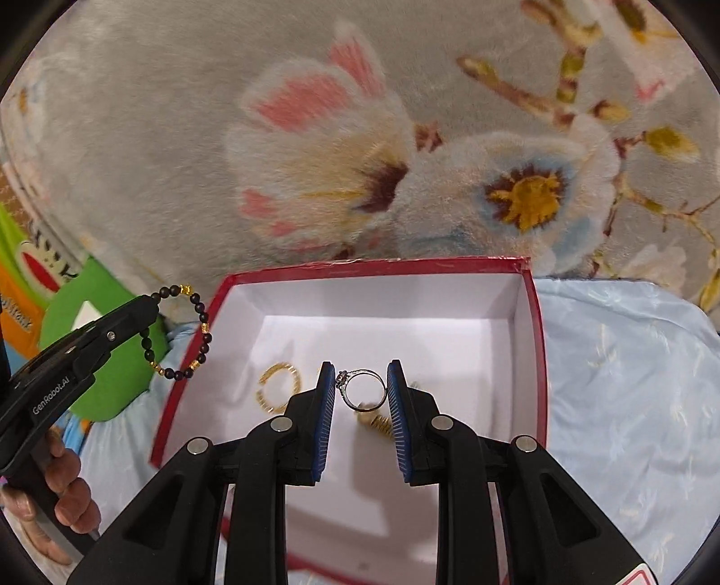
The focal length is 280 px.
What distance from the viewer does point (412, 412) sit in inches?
3.41

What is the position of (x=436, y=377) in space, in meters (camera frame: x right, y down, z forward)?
(0.070, 0.070, 0.249)

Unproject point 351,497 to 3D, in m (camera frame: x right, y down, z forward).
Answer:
(-0.009, 0.173, 0.205)

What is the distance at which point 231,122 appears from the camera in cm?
16.2

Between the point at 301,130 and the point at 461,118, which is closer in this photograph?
the point at 461,118

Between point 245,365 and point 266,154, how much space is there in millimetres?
258

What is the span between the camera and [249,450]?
0.213 feet

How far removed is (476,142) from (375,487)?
0.28 metres

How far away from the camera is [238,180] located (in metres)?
0.21

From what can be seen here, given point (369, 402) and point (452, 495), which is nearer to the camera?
point (452, 495)

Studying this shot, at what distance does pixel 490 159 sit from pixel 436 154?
0.130 ft

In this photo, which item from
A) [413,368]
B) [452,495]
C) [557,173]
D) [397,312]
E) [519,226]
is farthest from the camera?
[397,312]

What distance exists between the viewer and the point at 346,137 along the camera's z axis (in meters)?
0.17

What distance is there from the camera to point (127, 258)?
1.015 ft

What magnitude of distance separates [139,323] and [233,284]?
197 millimetres

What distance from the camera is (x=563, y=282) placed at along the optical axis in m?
0.25

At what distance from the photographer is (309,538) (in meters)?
0.19

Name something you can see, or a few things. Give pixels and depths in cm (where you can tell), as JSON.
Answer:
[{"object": "silver ring", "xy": [363, 389]}, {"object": "red box", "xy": [536, 342], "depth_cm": 16.2}]
